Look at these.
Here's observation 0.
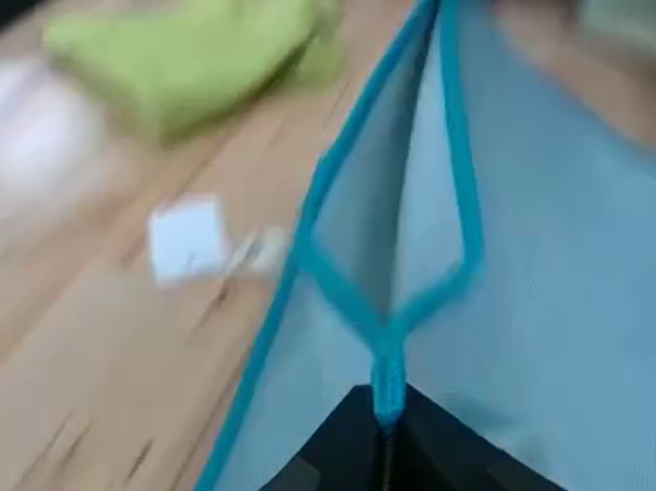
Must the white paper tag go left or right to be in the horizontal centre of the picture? Right
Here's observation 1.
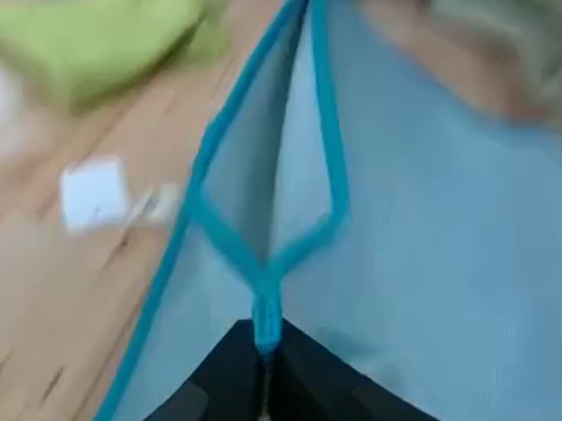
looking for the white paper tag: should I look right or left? Left
